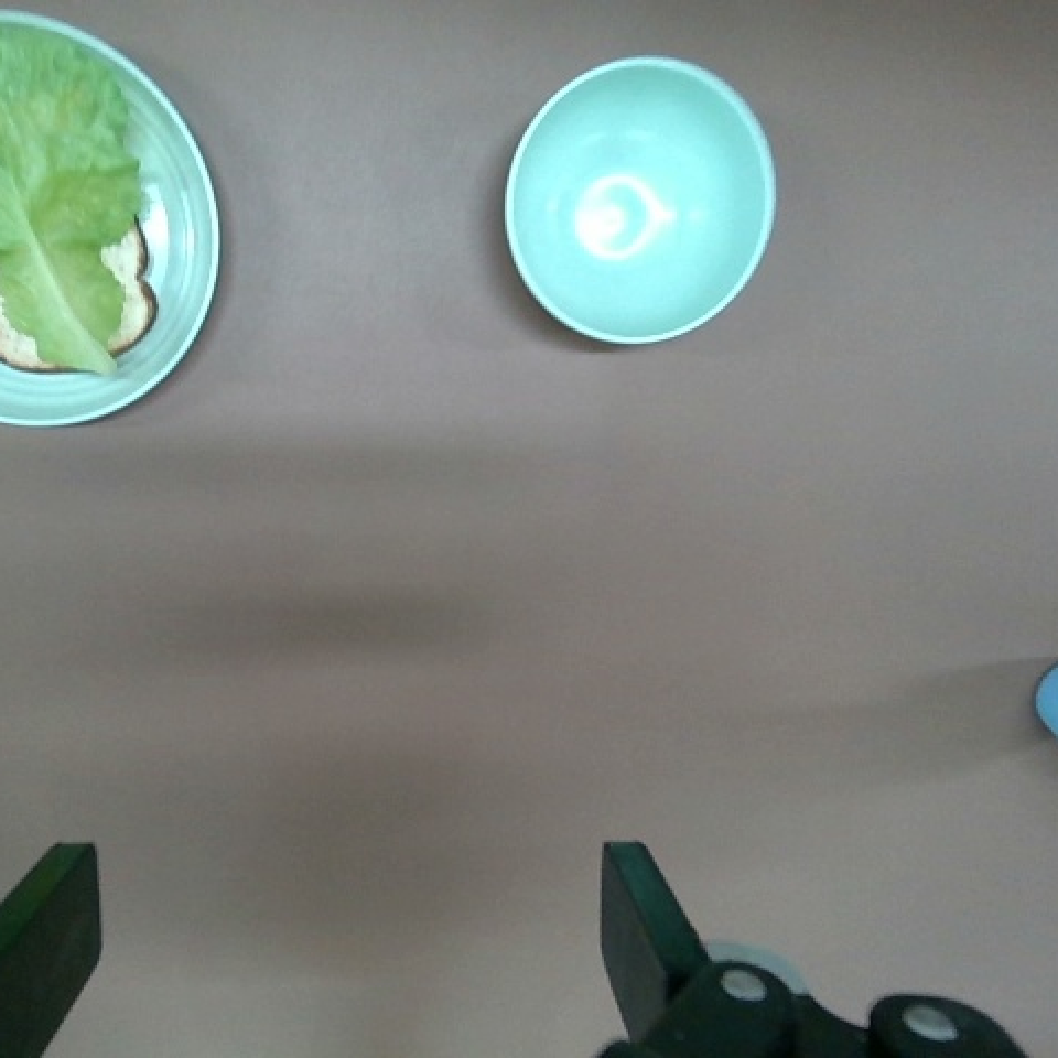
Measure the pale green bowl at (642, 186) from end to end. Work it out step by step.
Real size ≈ 13.6 cm
Endpoints: (640, 58), (640, 342)
Size in pixels = 342 − 58 = 284 px
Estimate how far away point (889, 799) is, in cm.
58.2
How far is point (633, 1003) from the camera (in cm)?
12.8
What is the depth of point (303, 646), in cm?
52.5
